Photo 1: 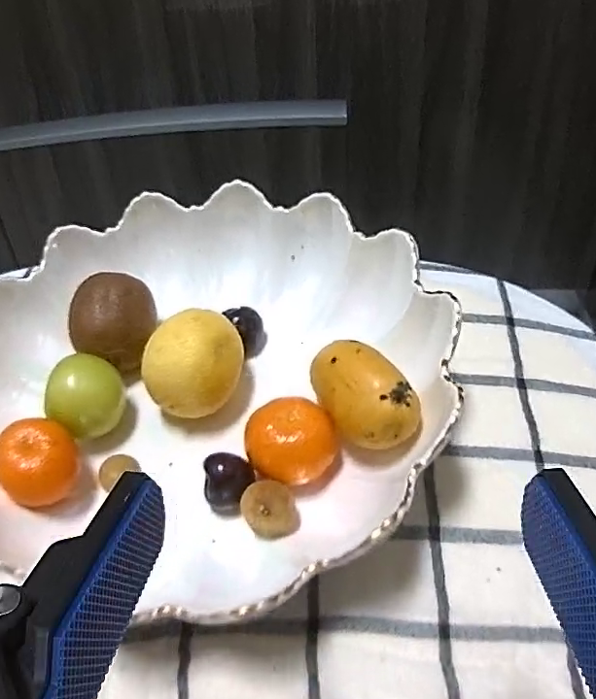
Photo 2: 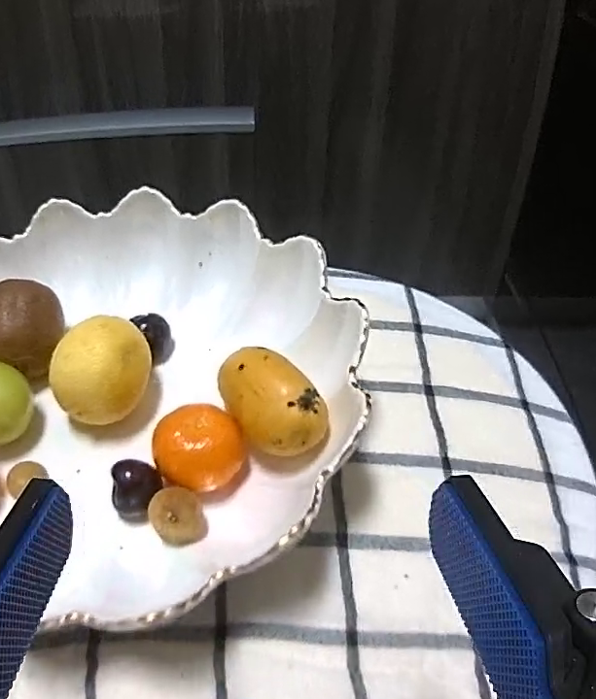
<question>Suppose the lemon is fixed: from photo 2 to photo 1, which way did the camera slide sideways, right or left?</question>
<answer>left</answer>
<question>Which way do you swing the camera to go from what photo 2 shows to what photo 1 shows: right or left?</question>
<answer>left</answer>
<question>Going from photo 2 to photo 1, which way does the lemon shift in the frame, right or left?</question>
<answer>right</answer>
